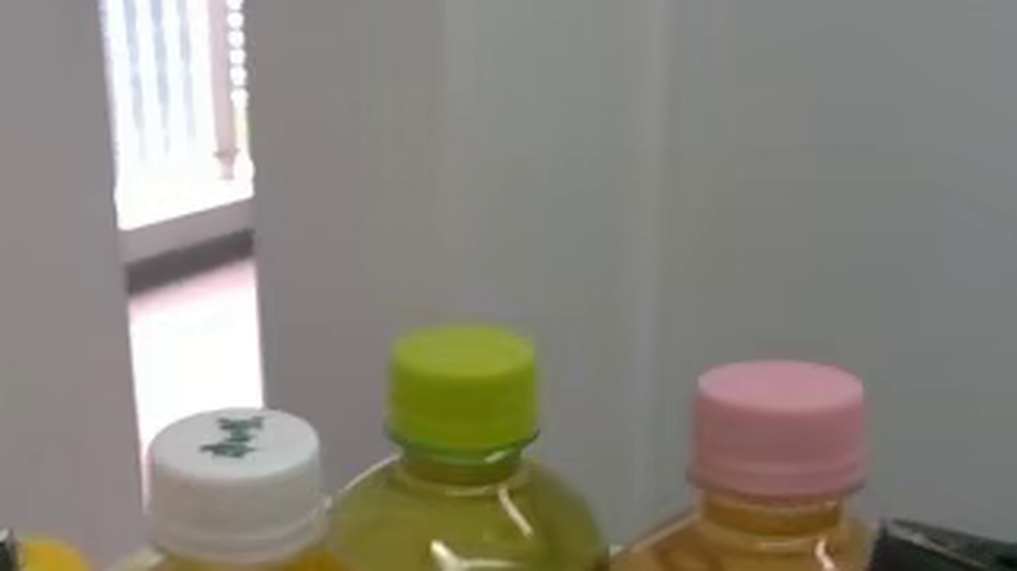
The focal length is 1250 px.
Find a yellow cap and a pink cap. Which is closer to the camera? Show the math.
Yellow cap: pixel (462, 383), depth ~ 24.7 cm
Pink cap: pixel (778, 424), depth ~ 22.1 cm
Compare the depths: 22.1 < 24.7
Closer to the camera: pink cap
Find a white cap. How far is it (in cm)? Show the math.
Position in the image: (238, 477)
Edges: (150, 487), (323, 487)
Size in the image = 323 - 150 = 173 px
Physical size ~ 3.2 cm
Depth = focal length * physical size / size in the image = 1250 * 3.2 / 173 = 23.1 cm
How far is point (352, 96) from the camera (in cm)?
84.4
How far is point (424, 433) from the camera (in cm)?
25.5
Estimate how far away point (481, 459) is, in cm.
25.6
